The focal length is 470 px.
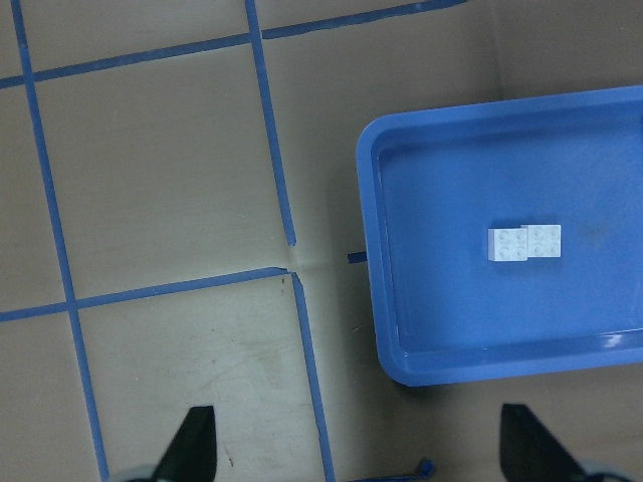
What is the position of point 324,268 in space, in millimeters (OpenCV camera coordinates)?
(0, 27, 485)

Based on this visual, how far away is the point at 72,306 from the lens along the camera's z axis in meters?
0.493

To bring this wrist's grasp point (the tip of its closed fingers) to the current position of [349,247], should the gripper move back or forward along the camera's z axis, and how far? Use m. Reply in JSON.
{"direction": "forward", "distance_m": 0.323}

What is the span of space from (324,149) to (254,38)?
132 millimetres

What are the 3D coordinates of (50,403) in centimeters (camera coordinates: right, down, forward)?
(-29.3, 17.2, 49.9)

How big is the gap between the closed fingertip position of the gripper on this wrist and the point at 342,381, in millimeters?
341

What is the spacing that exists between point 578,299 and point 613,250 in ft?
0.201

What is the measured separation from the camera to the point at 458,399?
1.601 feet

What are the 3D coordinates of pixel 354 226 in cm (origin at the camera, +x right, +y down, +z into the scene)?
(3.1, -1.7, 48.2)

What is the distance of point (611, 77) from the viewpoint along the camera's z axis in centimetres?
46.7

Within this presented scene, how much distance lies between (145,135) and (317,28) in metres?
0.208

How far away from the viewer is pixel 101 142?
48.3 centimetres

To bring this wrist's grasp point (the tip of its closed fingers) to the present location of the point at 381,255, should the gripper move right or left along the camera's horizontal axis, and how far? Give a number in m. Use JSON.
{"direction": "right", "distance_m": 0.043}

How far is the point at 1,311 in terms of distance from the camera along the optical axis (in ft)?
1.623

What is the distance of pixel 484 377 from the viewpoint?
0.459 m

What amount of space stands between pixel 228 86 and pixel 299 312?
24.4 centimetres

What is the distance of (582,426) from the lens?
48.7 cm

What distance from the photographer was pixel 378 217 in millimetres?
454

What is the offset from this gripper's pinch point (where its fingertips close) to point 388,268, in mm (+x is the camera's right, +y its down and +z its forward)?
(53, -31, 313)

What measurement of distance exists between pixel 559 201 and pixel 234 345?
367 mm

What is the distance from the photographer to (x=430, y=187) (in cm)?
47.7

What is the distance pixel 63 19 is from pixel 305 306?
0.387 m
